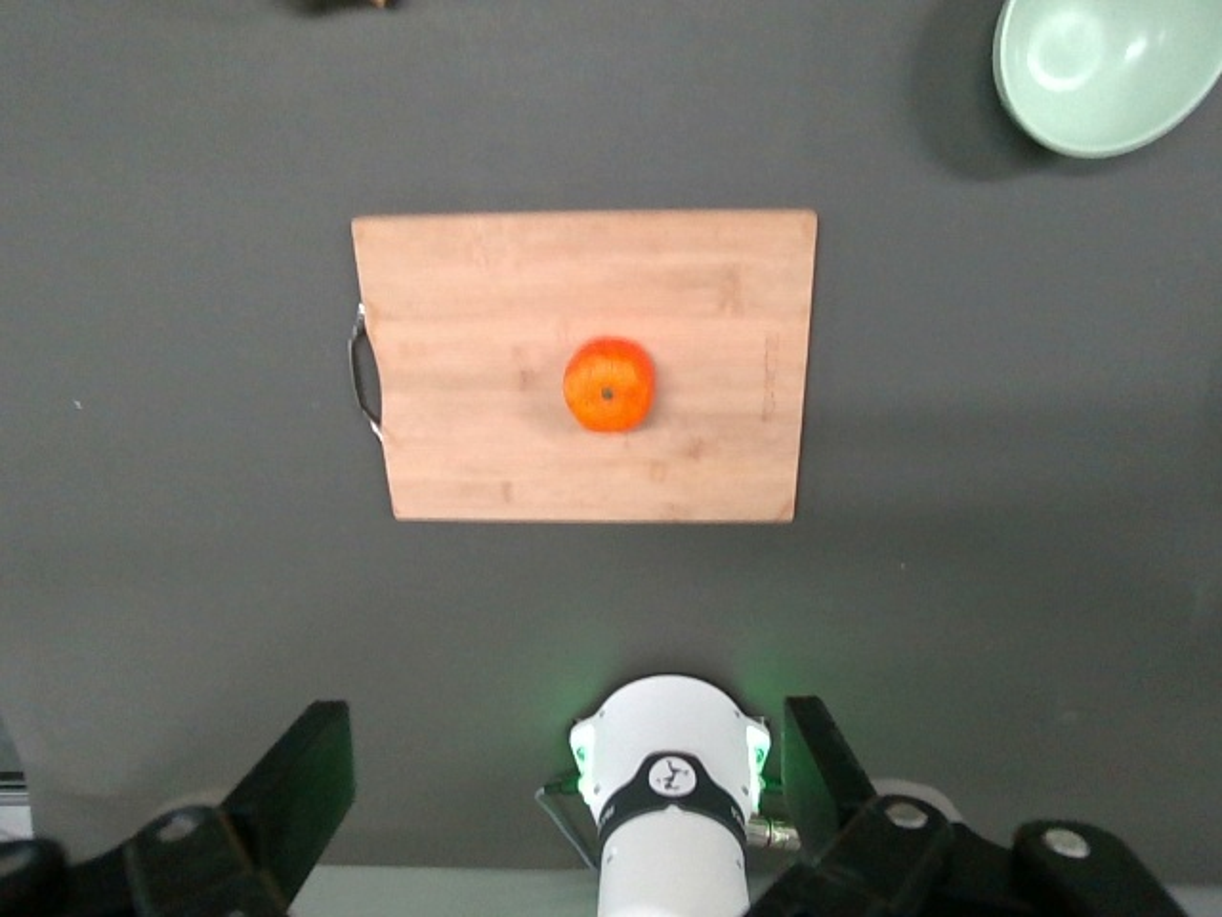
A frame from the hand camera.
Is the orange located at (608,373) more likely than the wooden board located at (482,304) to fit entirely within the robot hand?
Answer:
yes
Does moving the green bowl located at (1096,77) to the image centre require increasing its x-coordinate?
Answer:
no
